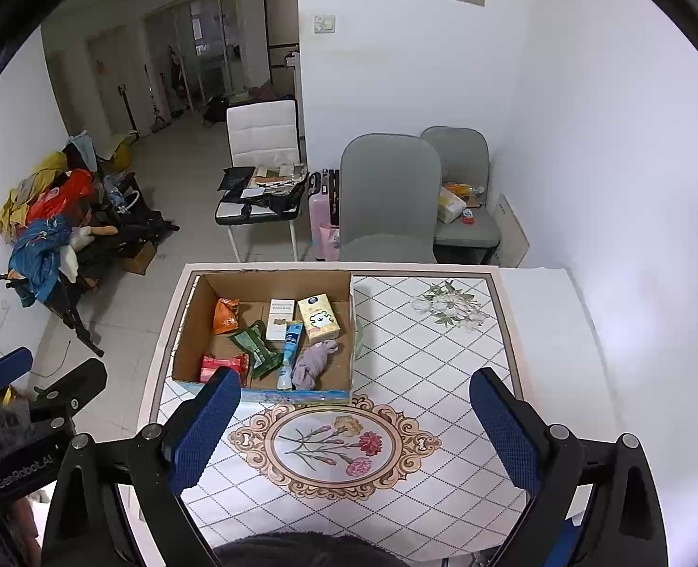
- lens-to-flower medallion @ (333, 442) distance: 493 mm
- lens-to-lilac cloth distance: 543 mm
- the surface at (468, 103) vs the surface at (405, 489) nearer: the surface at (405, 489)
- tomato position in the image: not in view
